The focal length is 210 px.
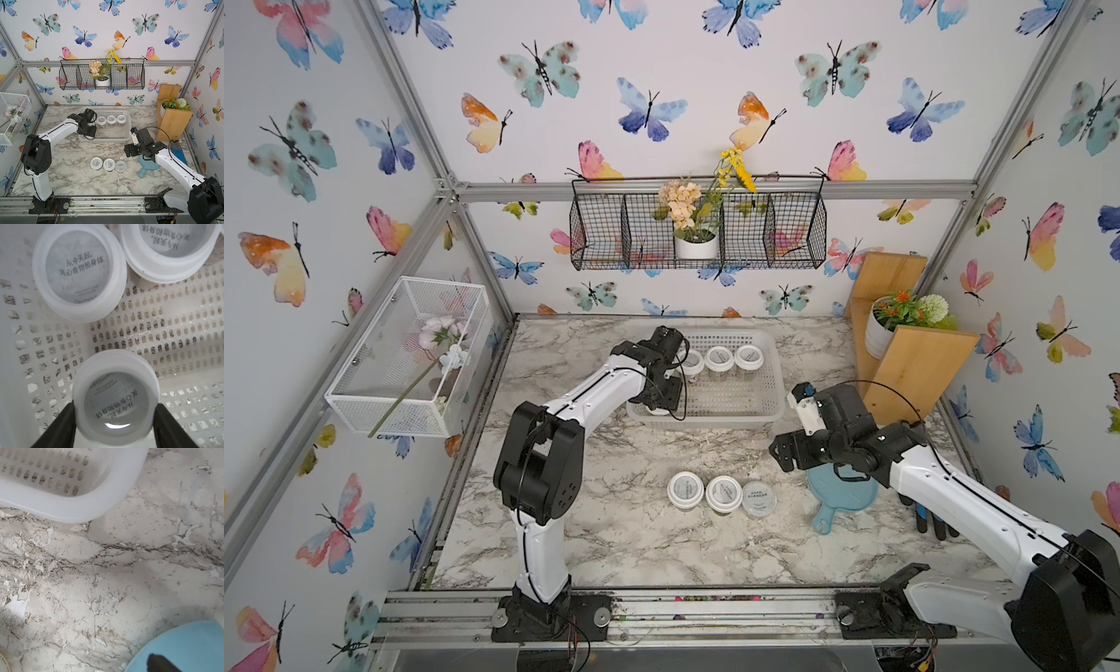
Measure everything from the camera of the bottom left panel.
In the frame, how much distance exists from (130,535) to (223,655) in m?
0.121

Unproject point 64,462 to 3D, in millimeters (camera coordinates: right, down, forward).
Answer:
(-50, -98, 218)

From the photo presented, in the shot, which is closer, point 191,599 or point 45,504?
point 45,504

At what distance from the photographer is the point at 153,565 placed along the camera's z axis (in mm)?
222

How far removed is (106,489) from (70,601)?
12.6 centimetres

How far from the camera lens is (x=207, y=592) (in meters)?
0.225

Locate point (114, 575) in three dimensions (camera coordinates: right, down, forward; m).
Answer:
(0.000, 0.014, 0.218)

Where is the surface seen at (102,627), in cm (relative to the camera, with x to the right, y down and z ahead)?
(-1.1, 6.0, 21.2)

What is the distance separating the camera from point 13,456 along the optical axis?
0.697 ft

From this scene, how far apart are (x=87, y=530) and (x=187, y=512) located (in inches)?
3.70

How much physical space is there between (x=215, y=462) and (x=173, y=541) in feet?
0.266

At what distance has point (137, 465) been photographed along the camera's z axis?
0.120m

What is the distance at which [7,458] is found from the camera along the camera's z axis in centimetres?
21.2

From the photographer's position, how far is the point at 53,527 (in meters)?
0.215

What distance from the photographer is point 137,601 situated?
21.8cm

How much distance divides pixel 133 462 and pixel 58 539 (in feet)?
0.391

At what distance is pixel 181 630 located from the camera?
8.14 inches

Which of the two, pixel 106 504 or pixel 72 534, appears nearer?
pixel 106 504

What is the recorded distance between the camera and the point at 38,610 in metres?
0.207

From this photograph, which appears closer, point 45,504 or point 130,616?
point 45,504
